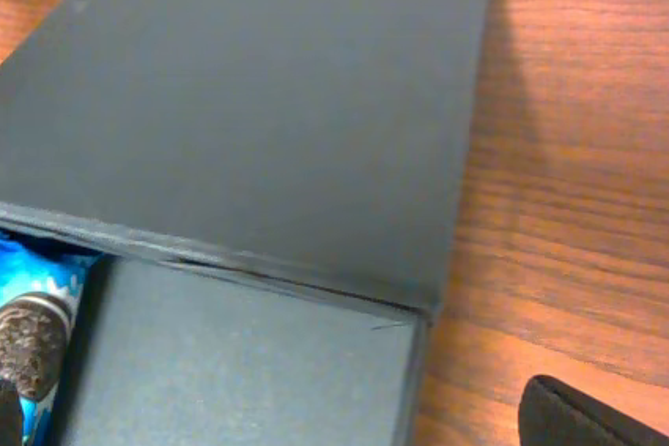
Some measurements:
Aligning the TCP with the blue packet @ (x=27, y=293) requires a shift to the left.
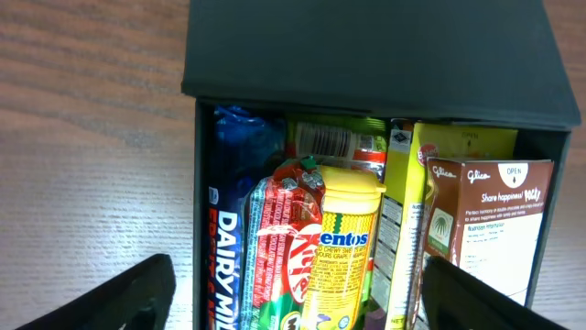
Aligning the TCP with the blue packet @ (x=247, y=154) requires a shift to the left.
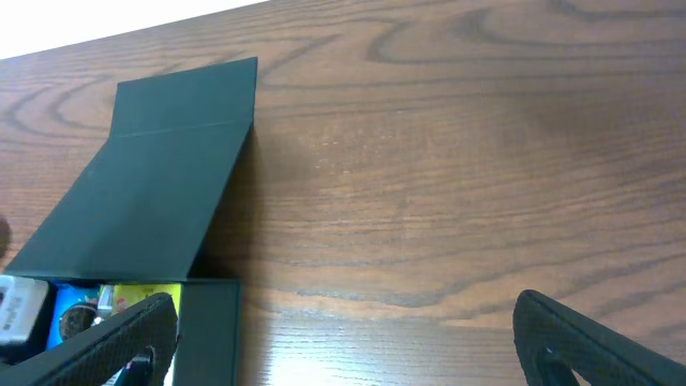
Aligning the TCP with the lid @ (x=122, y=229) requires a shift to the left.
